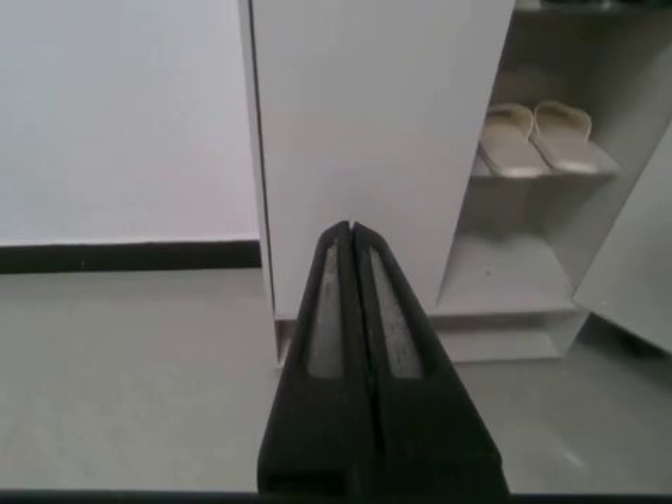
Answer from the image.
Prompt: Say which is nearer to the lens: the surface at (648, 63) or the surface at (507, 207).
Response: The surface at (648, 63)

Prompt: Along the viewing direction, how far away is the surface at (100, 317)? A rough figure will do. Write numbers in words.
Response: Seventy-nine centimetres

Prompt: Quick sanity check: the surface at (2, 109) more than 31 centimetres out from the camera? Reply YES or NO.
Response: YES

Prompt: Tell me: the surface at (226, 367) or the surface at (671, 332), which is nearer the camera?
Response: The surface at (671, 332)

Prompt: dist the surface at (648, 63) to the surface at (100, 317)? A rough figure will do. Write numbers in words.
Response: Eighty-eight centimetres

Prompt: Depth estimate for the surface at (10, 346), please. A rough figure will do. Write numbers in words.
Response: Seventy-five centimetres

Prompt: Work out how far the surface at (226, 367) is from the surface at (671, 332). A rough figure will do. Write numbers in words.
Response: Sixty-three centimetres

